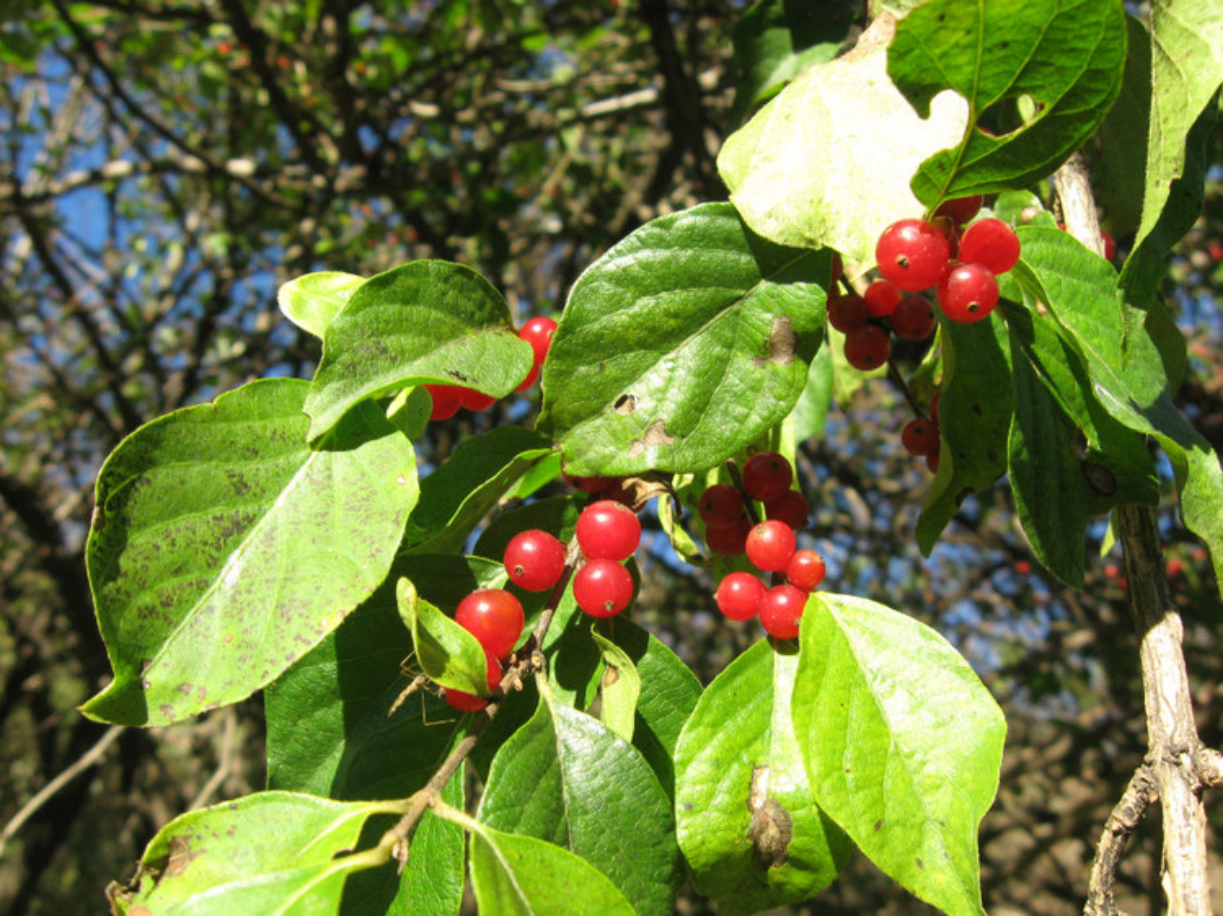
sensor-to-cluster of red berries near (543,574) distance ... 12.3 cm
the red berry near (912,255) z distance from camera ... 11.7 cm
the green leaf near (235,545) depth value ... 11.6 cm
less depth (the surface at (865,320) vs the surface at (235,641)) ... The surface at (235,641)
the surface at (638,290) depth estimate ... 12.0 cm
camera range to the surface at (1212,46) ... 11.6 cm
